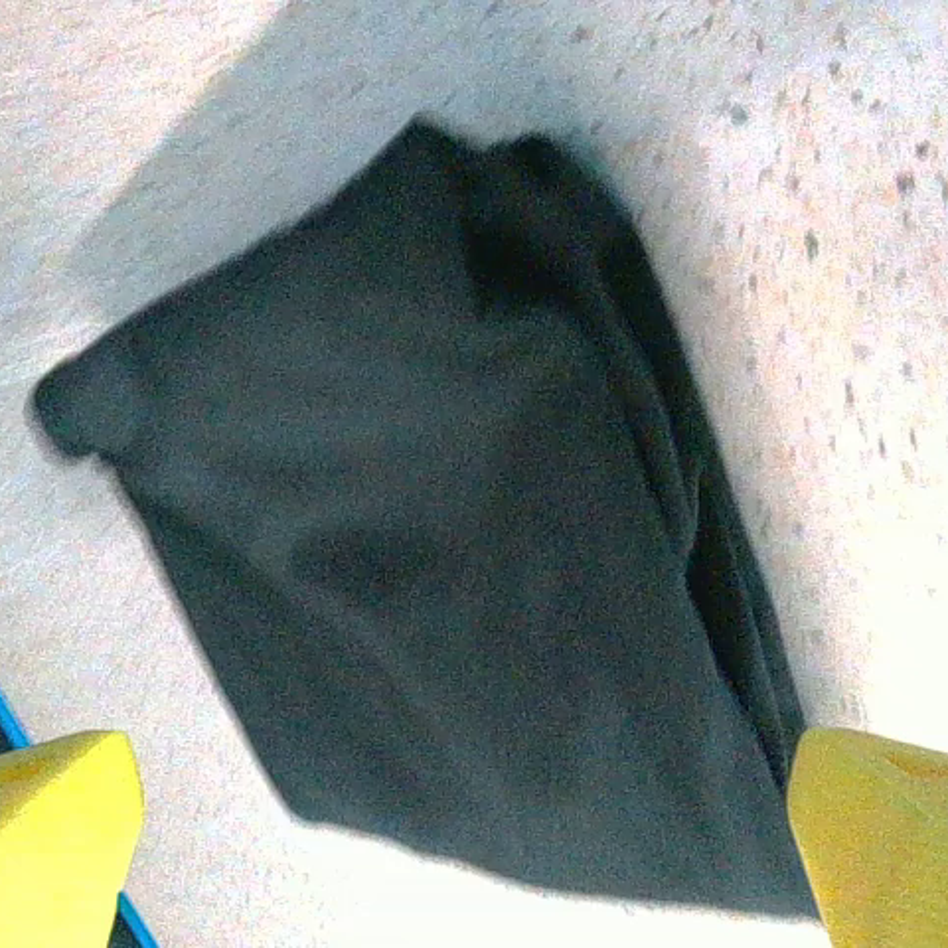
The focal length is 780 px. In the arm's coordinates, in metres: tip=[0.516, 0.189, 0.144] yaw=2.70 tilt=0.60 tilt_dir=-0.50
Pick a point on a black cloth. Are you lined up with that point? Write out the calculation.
Black cloth: pixel (405, 443)
Spot straight below the gripper: (759, 438)
Error right in the image ≈ -0.075 m
Error up in the image ≈ -0.002 m
Image right, in the arm's axes = (cos(yaw), sin(yaw)) = (cos(2.70), sin(2.70)) = (-0.904, 0.427)
Image up, in the arm's axes = (-sin(yaw), cos(yaw)) = (-0.427, -0.904)
Move = error right · image right + error up · image up = -0.075 · (-0.904, 0.427) + (-0.002) · (-0.427, -0.904) = (0.069, -0.030) m
Goal = tip + move = (0.516, 0.189) + (0.069, -0.030) = (0.585, 0.159) m
Distance to move = √(0.069² + (-0.030)²) = 0.075 m
Lined up (within 0.02 m)? 0.075 ≥ 0.02, so no
